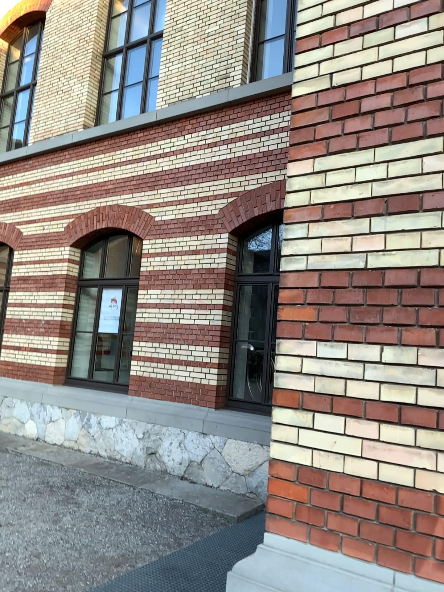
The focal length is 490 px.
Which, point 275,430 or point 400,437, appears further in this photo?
point 275,430

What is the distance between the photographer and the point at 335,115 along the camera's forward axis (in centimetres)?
207

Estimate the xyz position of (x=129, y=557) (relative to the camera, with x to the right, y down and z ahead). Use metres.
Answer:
(-0.76, 2.21, 4.05)

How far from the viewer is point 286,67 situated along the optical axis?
2.28m

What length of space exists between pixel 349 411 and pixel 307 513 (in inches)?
16.8

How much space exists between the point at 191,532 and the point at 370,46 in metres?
4.08

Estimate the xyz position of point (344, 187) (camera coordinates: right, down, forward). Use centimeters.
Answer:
(50, -42, 200)

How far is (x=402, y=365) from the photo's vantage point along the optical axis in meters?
1.75

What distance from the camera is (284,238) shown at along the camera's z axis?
2.12 metres

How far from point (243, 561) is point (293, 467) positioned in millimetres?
417

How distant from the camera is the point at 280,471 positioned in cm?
198

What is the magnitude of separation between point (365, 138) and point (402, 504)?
1.38 meters

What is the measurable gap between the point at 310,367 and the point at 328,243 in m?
0.51

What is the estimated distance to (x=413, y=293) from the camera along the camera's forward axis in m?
1.77

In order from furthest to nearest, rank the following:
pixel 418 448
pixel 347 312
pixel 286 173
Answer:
pixel 286 173, pixel 347 312, pixel 418 448

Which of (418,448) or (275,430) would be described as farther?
(275,430)

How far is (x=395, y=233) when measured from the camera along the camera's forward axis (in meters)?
1.85

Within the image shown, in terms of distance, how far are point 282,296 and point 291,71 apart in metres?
1.04

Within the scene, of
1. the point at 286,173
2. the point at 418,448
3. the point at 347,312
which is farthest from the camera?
the point at 286,173

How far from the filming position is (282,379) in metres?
2.03

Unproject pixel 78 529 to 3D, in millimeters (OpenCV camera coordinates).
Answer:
(-1206, 2031, 4160)

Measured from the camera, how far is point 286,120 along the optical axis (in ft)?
7.64
